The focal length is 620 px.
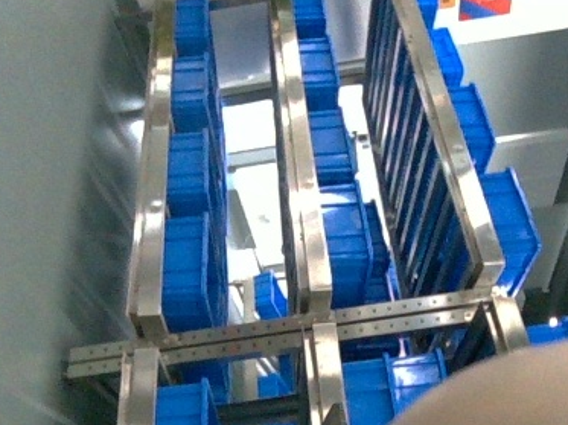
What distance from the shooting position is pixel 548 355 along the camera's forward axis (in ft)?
0.250

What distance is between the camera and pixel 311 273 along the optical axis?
1945 millimetres

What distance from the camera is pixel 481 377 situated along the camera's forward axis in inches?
3.01

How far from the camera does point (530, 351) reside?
0.257 ft

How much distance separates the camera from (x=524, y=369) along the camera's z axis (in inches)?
2.94

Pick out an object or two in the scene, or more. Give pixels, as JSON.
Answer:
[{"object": "steel rack", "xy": [296, 177]}]

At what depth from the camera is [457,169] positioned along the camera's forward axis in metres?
2.112

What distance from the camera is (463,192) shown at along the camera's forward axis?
6.683 ft

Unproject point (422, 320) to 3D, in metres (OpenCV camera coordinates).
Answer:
(0.448, 0.349, 1.924)

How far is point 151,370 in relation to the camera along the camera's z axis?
5.974ft

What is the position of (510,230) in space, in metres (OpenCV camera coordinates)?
(0.754, 0.060, 1.985)
